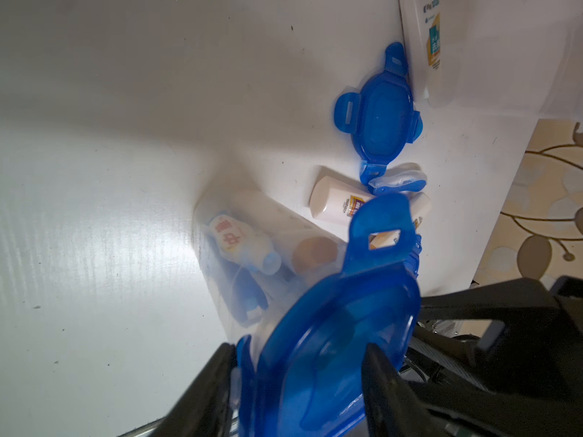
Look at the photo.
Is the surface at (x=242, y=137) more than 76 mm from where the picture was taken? yes
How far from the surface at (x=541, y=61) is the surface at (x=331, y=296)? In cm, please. 27 cm
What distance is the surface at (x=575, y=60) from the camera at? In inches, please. 7 in
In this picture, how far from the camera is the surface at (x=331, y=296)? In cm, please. 8 cm
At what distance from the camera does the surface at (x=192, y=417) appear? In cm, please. 6 cm
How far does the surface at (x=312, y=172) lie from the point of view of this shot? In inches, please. 9 in
